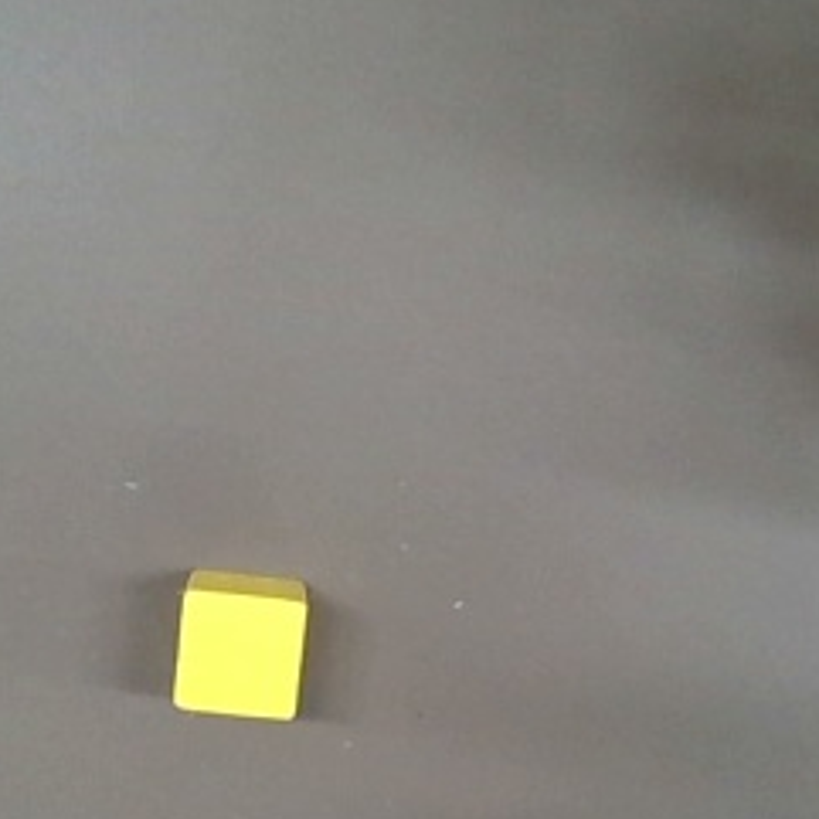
Query: Could you tell me the width of the yellow block at pixel (x=246, y=623)? Roughly is fine. Reply in plain English.
Result: The yellow block at pixel (x=246, y=623) is roughly 5 cm across.
